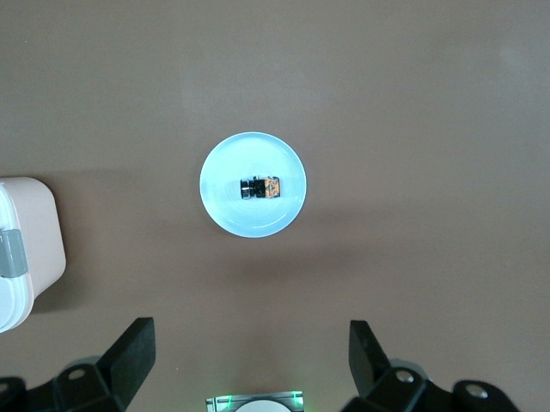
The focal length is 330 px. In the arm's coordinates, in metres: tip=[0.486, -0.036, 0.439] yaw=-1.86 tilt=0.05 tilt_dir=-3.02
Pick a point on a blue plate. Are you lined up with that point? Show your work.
Blue plate: at (247, 154)
Spot straight below the gripper: (264, 202)
Error right in the image ≈ -0.028 m
Error up in the image ≈ 0.084 m
Image right, in the arm's axes = (cos(yaw), sin(yaw)) = (cos(-1.86), sin(-1.86)) = (-0.285, -0.958)
Image up, in the arm's axes = (-sin(yaw), cos(yaw)) = (0.958, -0.285)
Move = error right × image right + error up × image up = -0.028 × (-0.285, -0.958) + 0.084 × (0.958, -0.285) = (0.088, 0.003) m
Target = tip + move = (0.486, -0.036) + (0.088, 0.003) = (0.574, -0.033) m
Length of the move = √(0.088² + 0.003²) = 0.088 m
Lined up (within 0.02 m)? 0.088 ≥ 0.02, so no
